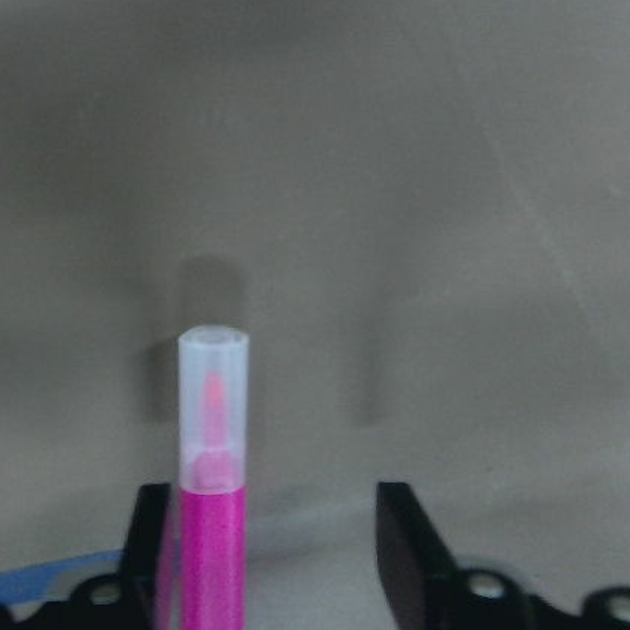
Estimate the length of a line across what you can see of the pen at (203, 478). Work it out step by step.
Real size ~ 1.5 cm
Opposite edges: (181, 478), (244, 478)
Size in the image = 244 - 181 = 63 px
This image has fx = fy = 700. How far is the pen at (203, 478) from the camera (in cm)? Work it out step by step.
Depth = focal length * real size / size in the image = 700 * 1.5 / 63 = 16.7 cm
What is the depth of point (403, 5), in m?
0.152
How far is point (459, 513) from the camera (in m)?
0.187
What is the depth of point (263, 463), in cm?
18.3
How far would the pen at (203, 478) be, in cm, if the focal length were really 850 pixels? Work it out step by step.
Depth = focal length * real size / size in the image = 850 * 1.5 / 63 = 20.2 cm
